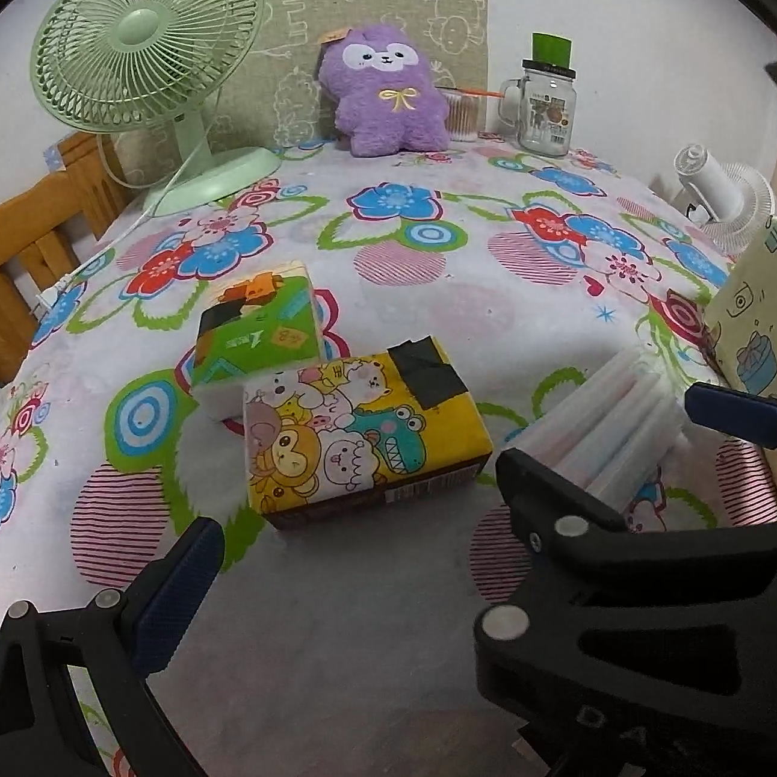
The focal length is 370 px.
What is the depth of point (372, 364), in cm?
12.7
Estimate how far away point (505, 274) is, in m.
0.194
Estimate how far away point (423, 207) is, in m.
0.250
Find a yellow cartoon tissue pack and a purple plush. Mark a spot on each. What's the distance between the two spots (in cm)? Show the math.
Yellow cartoon tissue pack: at (339, 436), depth ≈ 11.1 cm
Purple plush: at (409, 102), depth ≈ 30.0 cm
Offset in the image plane ≈ 35.7 cm
Depth offset = 30.0 − 11.1 = 18.9 cm
Total distance = √(offset in the image plane² + depth offset²) = √(35.7² + 18.9²) = 40.4 cm
